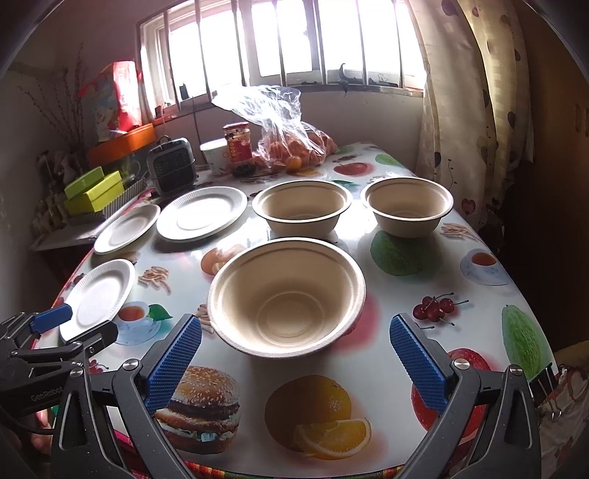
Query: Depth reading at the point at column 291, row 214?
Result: About 34.6 cm from the camera.
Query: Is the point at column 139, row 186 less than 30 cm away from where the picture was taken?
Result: no
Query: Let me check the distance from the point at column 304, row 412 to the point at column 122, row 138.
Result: Best guess: 89.6 cm.
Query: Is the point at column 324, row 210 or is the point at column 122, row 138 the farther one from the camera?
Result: It would be the point at column 122, row 138.
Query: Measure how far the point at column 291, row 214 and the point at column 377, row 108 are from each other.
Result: The distance is about 60.2 cm.
